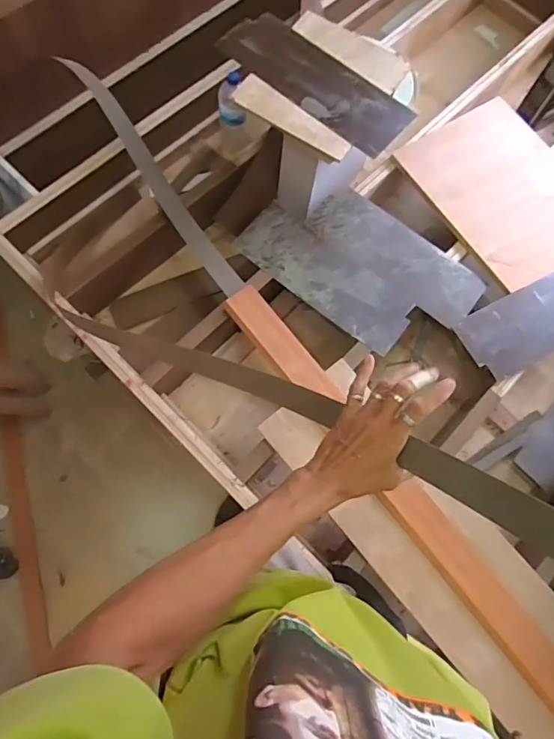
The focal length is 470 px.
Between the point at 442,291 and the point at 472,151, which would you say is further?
the point at 472,151

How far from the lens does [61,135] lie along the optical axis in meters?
1.55

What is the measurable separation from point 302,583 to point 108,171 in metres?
1.21

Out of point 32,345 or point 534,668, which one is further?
point 32,345

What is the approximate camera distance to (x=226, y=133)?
1.37 metres

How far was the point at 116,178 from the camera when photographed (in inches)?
50.76

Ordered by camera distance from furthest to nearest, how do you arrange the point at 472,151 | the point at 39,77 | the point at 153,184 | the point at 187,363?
the point at 39,77 > the point at 472,151 > the point at 153,184 > the point at 187,363

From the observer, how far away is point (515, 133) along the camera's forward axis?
1.30 m

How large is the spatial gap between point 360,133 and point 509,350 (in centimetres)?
61.2

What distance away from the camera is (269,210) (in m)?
1.19

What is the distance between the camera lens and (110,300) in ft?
4.16

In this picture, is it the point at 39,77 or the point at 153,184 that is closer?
the point at 153,184

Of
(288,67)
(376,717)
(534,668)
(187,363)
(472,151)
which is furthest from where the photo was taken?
(472,151)

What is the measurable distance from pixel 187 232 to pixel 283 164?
12.10 inches

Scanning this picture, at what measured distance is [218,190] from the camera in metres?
1.23

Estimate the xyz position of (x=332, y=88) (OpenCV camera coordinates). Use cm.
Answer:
(12.5, -62.6, 104.8)

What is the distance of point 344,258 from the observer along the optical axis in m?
1.18

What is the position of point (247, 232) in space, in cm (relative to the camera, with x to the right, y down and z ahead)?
(-7.5, -34.8, 119.6)

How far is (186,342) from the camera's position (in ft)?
3.60

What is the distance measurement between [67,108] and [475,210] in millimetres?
1325

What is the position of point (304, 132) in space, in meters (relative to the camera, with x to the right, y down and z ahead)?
(0.059, -0.514, 1.018)

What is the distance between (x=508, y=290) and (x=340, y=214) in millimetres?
460

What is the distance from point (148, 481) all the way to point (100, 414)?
0.827 ft
